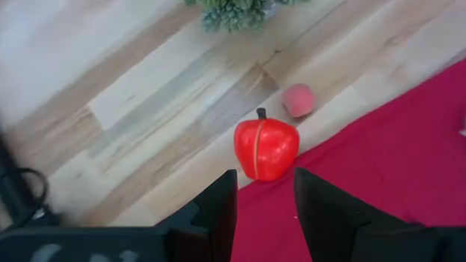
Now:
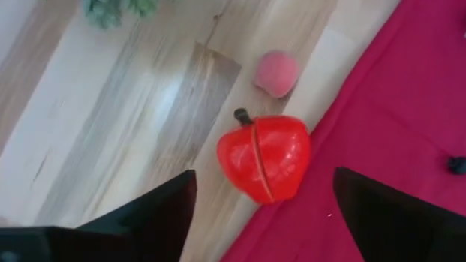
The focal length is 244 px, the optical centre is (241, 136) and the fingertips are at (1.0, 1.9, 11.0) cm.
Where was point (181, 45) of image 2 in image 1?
[246, 60]
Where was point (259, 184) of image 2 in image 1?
[251, 161]
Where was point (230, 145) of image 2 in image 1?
[246, 127]
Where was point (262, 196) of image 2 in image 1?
[251, 171]
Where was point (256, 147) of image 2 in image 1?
[260, 134]
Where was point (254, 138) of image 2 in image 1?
[261, 128]
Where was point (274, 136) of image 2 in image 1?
[275, 133]
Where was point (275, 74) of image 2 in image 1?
[297, 100]
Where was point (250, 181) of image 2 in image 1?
[247, 156]
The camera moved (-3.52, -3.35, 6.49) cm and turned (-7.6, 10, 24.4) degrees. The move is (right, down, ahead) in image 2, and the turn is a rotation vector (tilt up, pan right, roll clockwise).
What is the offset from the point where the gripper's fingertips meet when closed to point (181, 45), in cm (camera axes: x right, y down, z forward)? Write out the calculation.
In image 1: (246, 60)
Lens distortion: small
Corrected for the turn = (246, 60) rotated by (7.6, -10, -24.4) degrees = (162, 36)
Disparity in x = 162 - 181 = -19 px
Pixels from centre = 162 - 241 = -79 px
Depth = (focal length * move right - pixels from centre * move ahead) / disparity = (244 * (-3.52) - (-79) * 6.49) / (-19) = (-858.88 - (-512.71)) / (-19) = -346.17 / (-19) = 18.2 cm
Right of the camera = (x - centre x) * depth / focal length = (181 - 241) * 18.2 / 244 = -4.5 cm
Down from the camera = (y - centre y) * depth / focal length = (45 - 136) * 18.2 / 244 = -6.8 cm
From the fingertips = (right, down, depth) - fingertips = (-4.5, -6.8, 18.2) - (1.0, 1.9, 11.0) = (-5.5, -8.7, 7.2) cm
Between the fingers? no
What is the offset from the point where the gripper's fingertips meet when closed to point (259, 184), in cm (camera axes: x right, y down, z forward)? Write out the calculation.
In image 1: (251, 161)
Lens distortion: small
Corrected for the turn = (251, 161) rotated by (7.6, -10, -24.4) degrees = (212, 132)
Disparity in y = 132 - 184 = -52 px
Pixels from centre = 132 - 136 = -4 px
Depth = (focal length * move down - pixels from centre * move ahead) / disparity = (244 * (-3.35) - (-4) * 6.49) / (-52) = (-817.4 - (-25.96)) / (-52) = -791.44 / (-52) = 15.2 cm
Right of the camera = (x - centre x) * depth / focal length = (259 - 241) * 15.2 / 244 = 1.1 cm
Down from the camera = (y - centre y) * depth / focal length = (184 - 136) * 15.2 / 244 = 3.0 cm
From the fingertips = (right, down, depth) - fingertips = (1.1, 3.0, 15.2) - (1.0, 1.9, 11.0) = (0.1, 1.1, 4.2) cm
Between the fingers? no
